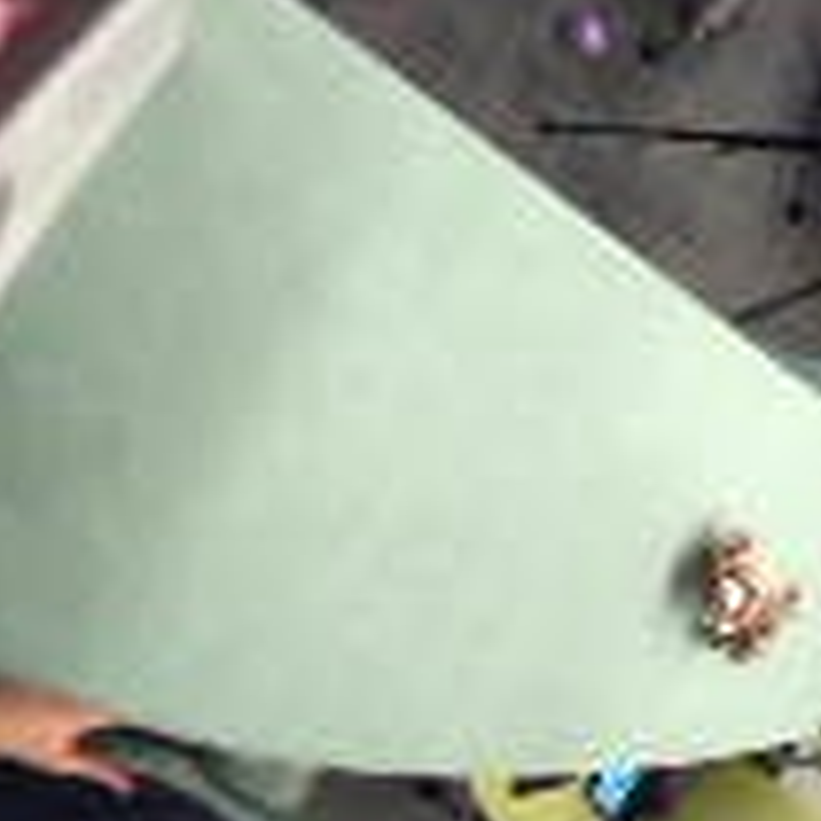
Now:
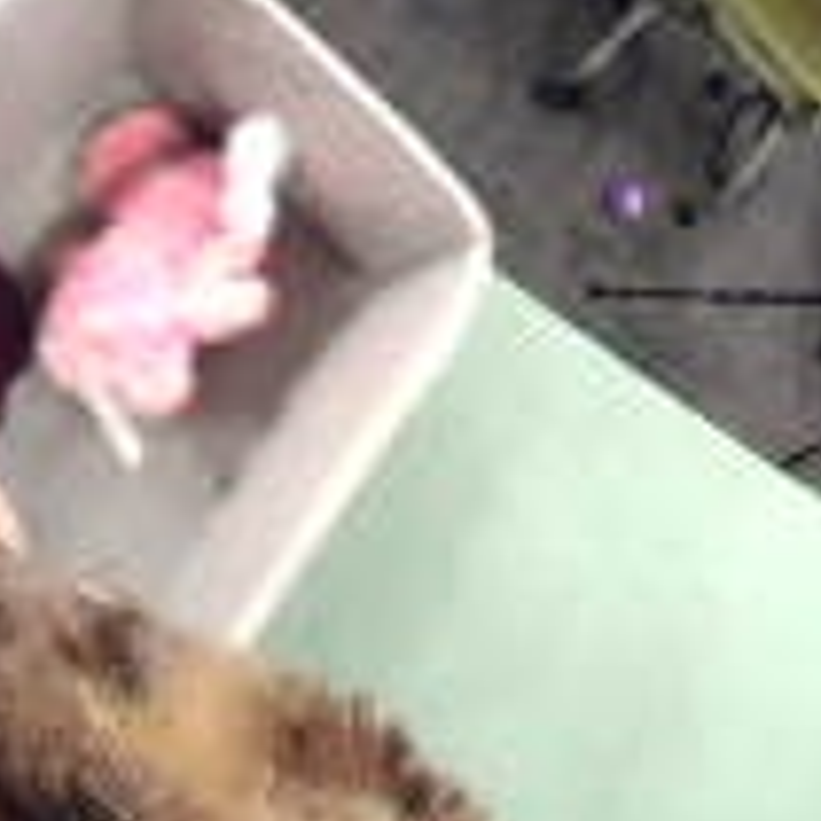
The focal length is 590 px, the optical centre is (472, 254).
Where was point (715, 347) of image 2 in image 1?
[675, 195]
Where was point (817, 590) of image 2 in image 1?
[763, 415]
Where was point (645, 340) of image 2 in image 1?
[590, 178]
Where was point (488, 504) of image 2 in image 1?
[388, 280]
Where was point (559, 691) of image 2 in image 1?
[473, 503]
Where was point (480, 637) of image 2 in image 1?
[381, 434]
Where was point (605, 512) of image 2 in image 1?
[526, 299]
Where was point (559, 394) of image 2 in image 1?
[472, 162]
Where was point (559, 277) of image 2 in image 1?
[504, 109]
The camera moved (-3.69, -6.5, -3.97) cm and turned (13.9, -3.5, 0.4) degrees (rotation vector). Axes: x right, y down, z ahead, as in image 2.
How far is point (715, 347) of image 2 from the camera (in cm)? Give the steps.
Same point in image 1: (675, 195)
Lens distortion: too large to triangulate
Estimated depth ≈ 133.6 cm
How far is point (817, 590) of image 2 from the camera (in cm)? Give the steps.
Same point in image 1: (763, 415)
Lens distortion: too large to triangulate
Estimated depth ≈ 43.7 cm
